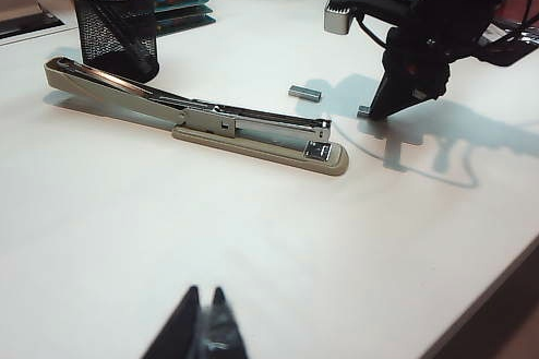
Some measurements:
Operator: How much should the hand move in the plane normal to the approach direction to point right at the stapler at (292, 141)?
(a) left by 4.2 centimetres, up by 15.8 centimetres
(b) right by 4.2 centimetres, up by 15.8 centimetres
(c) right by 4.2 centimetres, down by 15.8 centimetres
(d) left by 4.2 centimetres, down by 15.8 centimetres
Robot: (c)
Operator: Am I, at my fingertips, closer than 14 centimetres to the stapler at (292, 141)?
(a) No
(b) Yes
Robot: (a)
